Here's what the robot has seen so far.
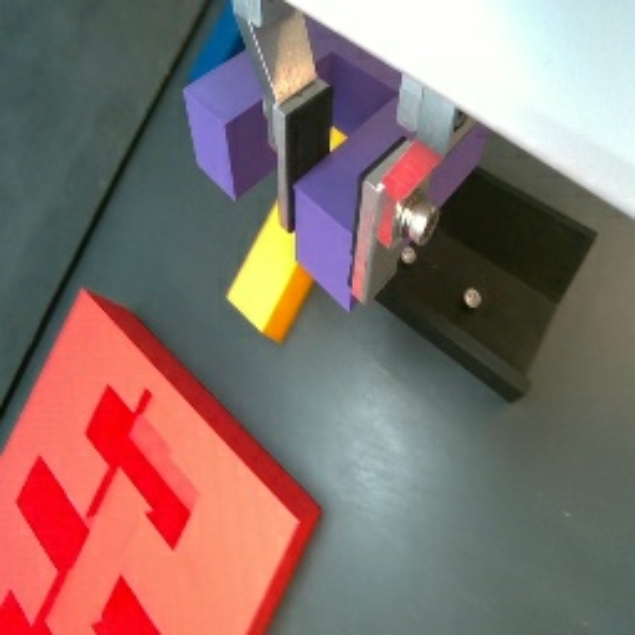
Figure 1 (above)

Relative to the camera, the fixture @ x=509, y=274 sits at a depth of 264 mm.
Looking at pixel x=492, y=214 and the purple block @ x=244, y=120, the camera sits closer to the purple block @ x=244, y=120.
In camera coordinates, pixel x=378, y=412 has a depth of 282 mm.
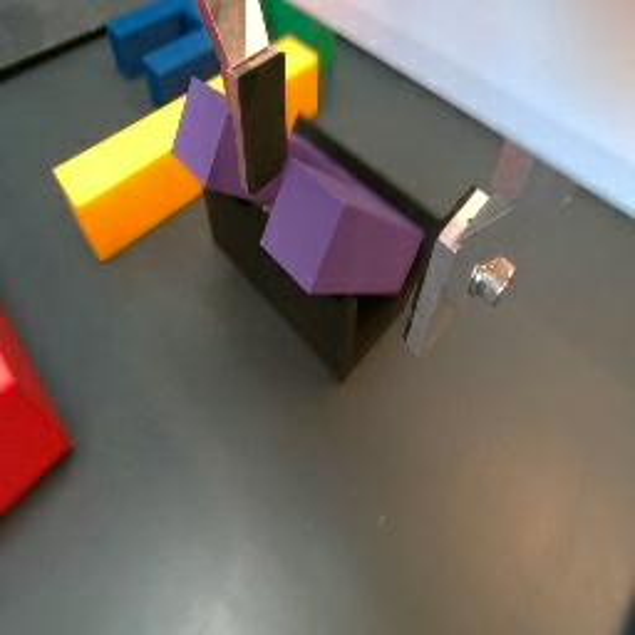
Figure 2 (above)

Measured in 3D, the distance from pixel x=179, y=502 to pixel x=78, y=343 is 102 mm.
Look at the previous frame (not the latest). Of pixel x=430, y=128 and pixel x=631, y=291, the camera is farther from pixel x=631, y=291.
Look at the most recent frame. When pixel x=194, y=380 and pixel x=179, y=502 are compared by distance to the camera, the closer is pixel x=179, y=502.
